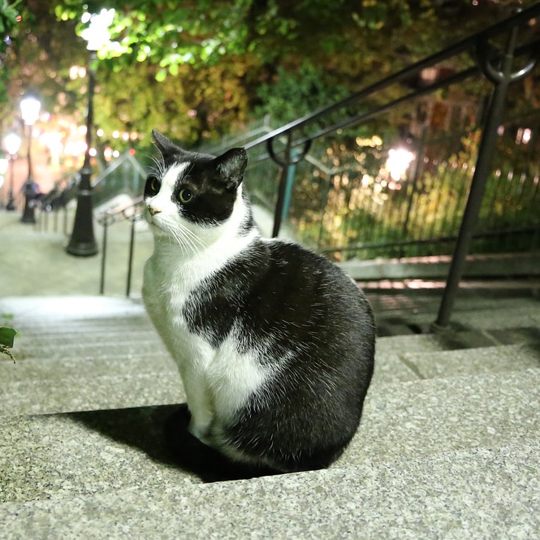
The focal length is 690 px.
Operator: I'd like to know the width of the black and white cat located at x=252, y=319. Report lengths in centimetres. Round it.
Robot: Looks like 18 cm.
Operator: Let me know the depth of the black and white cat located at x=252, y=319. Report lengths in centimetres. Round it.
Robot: The camera is 66 cm from the black and white cat located at x=252, y=319.
